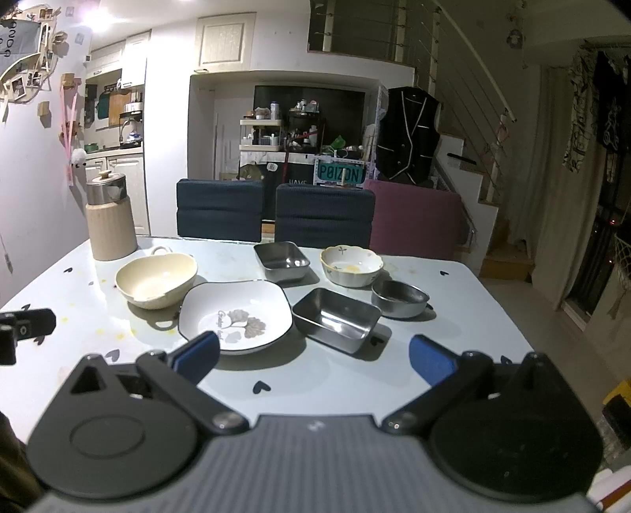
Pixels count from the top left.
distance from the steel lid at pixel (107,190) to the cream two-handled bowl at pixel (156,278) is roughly 11 in
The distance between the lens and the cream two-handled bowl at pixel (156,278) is 23 in.
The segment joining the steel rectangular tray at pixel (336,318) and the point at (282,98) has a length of 91 in.
